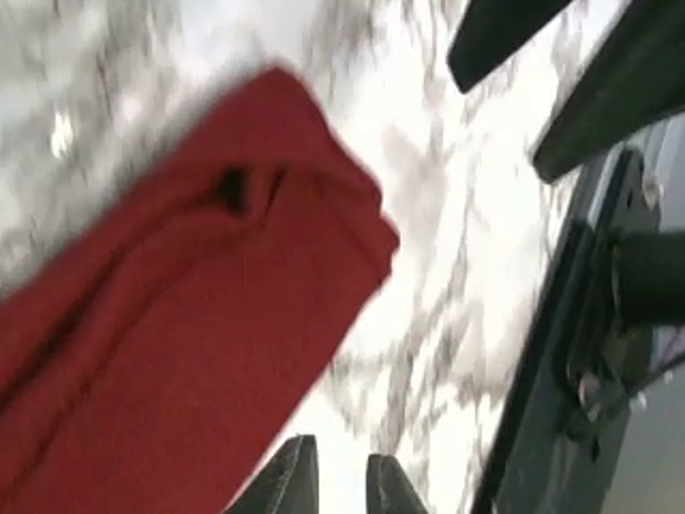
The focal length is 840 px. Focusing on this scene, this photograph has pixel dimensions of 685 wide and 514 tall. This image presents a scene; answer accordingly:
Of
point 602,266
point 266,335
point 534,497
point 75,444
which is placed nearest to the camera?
point 75,444

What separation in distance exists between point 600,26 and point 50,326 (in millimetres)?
456

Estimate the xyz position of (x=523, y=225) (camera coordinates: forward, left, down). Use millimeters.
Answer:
(455, -98, -16)

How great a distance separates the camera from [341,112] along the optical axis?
1.095 feet

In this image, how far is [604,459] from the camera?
0.520 metres

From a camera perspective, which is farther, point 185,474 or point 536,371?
point 536,371

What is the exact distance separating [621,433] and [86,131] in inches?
16.82

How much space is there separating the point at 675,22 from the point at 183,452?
163mm

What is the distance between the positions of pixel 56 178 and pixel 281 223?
0.068 m

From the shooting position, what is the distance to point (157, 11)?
26.4 cm

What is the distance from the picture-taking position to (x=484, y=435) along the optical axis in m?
0.407

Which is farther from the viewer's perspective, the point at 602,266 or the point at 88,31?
the point at 602,266

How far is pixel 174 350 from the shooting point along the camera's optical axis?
0.230 m

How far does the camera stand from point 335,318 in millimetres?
281

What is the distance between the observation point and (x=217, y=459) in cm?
24.4

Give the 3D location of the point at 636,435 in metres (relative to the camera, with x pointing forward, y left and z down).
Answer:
(0.573, -0.208, 0.125)

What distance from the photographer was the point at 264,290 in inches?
10.15

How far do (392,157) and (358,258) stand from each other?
0.249ft

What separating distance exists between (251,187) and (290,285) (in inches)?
1.29

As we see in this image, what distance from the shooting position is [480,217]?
0.416m

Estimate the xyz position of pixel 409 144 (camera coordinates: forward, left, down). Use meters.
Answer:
(0.370, -0.029, -0.048)

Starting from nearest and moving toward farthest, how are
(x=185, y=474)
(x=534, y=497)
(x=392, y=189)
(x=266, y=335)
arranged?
(x=185, y=474) < (x=266, y=335) < (x=392, y=189) < (x=534, y=497)
